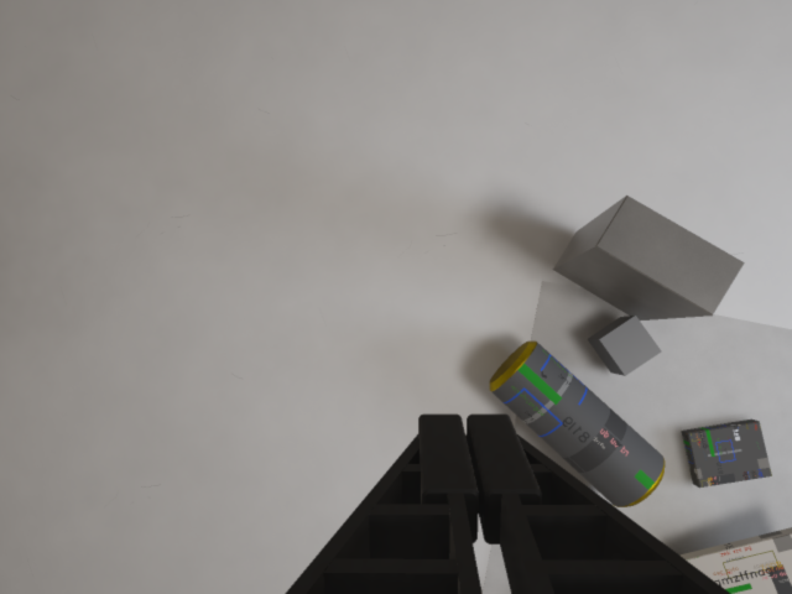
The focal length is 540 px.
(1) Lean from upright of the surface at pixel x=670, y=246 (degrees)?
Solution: 90 degrees
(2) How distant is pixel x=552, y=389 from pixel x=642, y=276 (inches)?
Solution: 4.2in
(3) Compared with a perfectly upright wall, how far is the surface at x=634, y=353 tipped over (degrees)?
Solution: 90 degrees
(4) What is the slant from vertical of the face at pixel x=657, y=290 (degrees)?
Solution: 1 degree
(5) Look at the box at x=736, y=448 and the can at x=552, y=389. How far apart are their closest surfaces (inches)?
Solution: 1.2in
